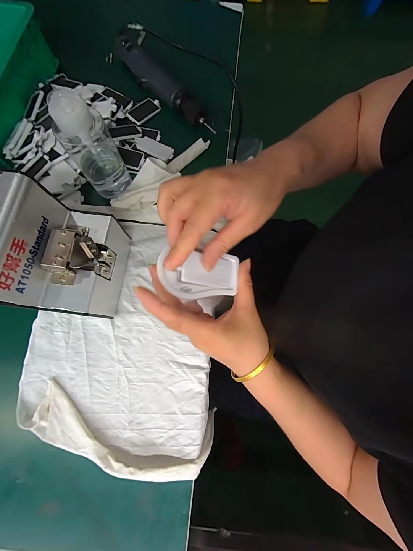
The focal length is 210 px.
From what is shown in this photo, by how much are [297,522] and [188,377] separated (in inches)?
25.44

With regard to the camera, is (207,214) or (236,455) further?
(236,455)

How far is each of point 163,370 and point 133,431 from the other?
3.24 inches

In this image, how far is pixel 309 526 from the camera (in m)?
0.56

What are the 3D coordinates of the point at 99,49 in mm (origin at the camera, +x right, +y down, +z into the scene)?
(-215, -455, 428)

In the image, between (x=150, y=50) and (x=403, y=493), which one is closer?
(x=403, y=493)

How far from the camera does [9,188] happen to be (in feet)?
0.66

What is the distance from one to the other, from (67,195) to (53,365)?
264mm

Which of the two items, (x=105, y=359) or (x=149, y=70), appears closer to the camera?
(x=105, y=359)

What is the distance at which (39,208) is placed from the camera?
0.736 ft

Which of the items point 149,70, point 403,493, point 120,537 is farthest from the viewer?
point 149,70

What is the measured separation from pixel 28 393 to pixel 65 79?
0.54 m

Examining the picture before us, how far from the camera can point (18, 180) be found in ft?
0.67

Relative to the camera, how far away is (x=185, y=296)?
218mm

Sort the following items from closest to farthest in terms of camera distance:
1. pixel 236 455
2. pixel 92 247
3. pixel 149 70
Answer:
pixel 92 247 → pixel 149 70 → pixel 236 455

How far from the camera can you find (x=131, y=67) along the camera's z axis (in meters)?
0.39

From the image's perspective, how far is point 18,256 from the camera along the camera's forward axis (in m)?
0.21

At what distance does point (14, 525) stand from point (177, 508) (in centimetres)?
22.3

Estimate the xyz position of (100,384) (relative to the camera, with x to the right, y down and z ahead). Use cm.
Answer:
(-14.5, 15.0, 29.3)

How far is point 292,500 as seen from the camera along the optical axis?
2.000 ft

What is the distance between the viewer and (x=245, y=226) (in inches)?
7.89

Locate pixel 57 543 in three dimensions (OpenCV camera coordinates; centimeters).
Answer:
(-18.6, 33.3, 26.5)

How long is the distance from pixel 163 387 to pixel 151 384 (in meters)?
0.02
